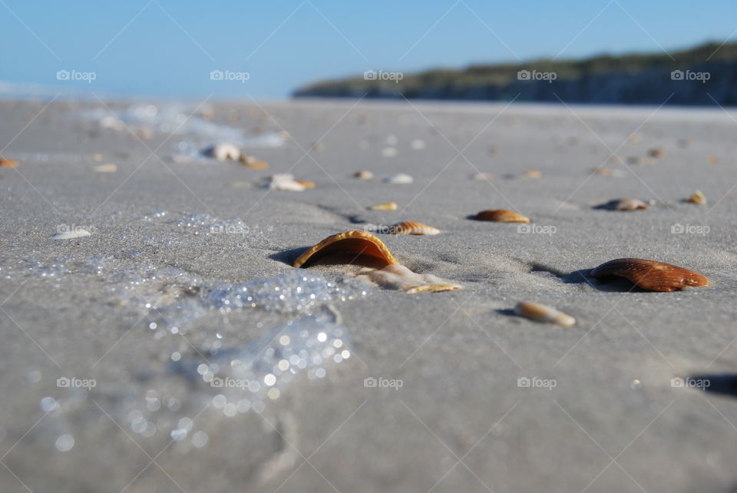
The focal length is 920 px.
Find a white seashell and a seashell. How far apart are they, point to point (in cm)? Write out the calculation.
White seashell: at (405, 279), depth ≈ 38.9 cm
Seashell: at (651, 274), depth ≈ 39.7 cm
Gap across the image ≈ 10.6 cm
Depth gap = 39.7 − 38.9 = 0.8 cm
Distance = √(gap across the image² + depth gap²) = √(10.6² + 0.8²) = 10.6 cm
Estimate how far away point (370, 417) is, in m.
0.293
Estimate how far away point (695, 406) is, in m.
0.300
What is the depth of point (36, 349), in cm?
31.5
